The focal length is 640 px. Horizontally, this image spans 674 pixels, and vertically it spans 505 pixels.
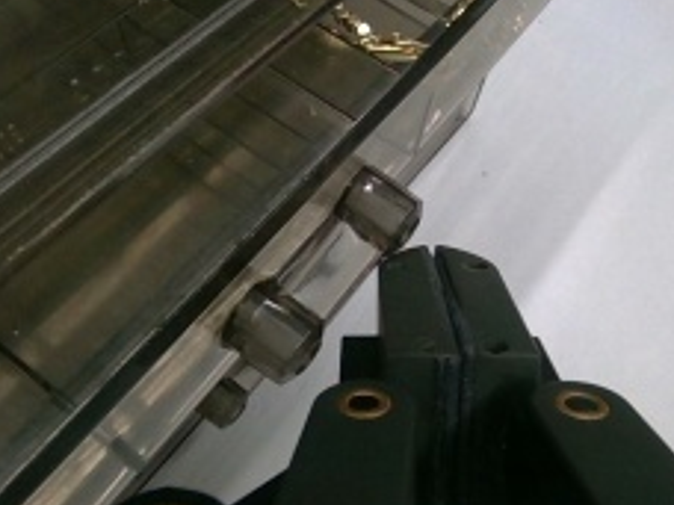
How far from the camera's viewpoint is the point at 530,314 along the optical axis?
194mm

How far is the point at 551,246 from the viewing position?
0.676 feet

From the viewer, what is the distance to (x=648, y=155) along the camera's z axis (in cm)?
22.7

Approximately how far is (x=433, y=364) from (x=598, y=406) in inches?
0.80

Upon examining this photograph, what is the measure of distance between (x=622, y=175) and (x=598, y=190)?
0.012 m

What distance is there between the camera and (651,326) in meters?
0.195

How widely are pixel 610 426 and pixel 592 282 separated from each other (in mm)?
145

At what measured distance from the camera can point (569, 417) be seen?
0.068 metres

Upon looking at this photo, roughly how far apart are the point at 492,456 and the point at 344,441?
0.026 meters

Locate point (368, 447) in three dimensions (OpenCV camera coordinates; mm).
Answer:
(3, 20, 65)

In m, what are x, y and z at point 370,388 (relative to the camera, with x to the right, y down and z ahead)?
(0.004, 0.016, 0.075)

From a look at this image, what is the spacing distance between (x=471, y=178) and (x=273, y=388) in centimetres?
9.7

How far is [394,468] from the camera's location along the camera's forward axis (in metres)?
0.062

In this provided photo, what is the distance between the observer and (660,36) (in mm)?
255

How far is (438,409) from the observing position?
8.1 centimetres

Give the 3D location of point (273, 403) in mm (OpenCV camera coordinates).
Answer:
(-17, 41, 176)

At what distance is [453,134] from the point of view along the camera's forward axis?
0.220 meters

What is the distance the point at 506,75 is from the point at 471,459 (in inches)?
7.43
